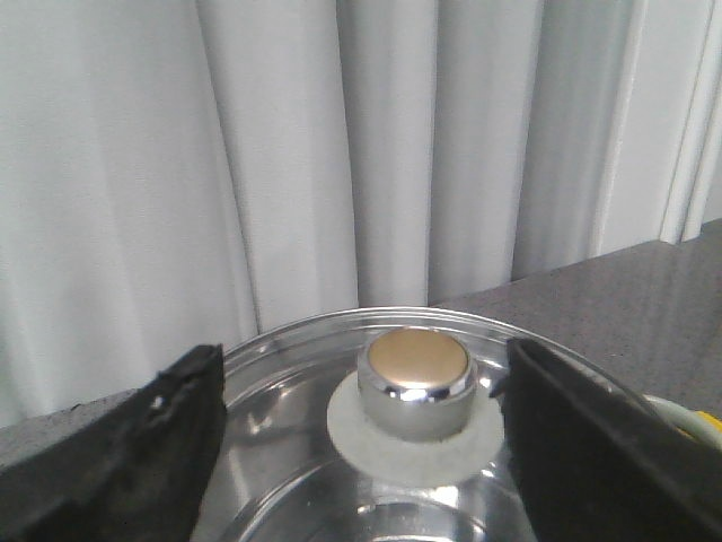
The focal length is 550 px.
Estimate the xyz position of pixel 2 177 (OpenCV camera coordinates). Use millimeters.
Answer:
(-254, -50, 397)

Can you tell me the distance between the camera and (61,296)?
44.2cm

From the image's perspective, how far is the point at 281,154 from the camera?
48.3cm

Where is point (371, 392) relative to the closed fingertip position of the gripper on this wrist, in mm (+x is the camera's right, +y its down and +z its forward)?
(4, 20, 89)

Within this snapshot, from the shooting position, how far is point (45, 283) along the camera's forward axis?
435mm

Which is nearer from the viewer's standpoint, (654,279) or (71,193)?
(71,193)

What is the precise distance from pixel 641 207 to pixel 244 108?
510 mm

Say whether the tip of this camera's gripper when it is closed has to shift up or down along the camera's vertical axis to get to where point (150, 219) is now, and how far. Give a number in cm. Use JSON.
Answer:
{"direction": "up", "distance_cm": 5.6}

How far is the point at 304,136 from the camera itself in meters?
0.480

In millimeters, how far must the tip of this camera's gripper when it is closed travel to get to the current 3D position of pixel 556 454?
42

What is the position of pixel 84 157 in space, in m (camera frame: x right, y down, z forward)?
(-0.199, -0.065, 0.402)

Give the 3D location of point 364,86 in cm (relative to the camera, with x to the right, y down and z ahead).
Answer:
(0.3, -15.2, 52.4)

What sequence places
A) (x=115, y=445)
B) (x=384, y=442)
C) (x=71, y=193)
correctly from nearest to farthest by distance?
(x=115, y=445), (x=384, y=442), (x=71, y=193)

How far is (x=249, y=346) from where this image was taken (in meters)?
0.323

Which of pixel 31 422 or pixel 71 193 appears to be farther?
pixel 31 422

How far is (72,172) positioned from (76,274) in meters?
0.084

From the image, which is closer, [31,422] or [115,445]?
[115,445]

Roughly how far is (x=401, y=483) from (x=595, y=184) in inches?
22.29

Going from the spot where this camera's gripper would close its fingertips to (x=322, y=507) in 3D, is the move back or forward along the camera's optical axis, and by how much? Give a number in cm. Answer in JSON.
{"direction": "forward", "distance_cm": 17.1}

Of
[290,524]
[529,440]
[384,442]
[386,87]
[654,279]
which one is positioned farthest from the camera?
[654,279]

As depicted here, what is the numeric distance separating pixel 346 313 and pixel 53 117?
24.3 centimetres

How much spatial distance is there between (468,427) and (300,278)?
34.0cm

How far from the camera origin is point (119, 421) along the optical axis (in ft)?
0.257

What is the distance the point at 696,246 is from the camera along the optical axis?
736mm

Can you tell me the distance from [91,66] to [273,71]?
13.6 cm

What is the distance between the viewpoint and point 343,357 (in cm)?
32.4

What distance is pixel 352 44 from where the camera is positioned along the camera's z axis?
0.509 metres
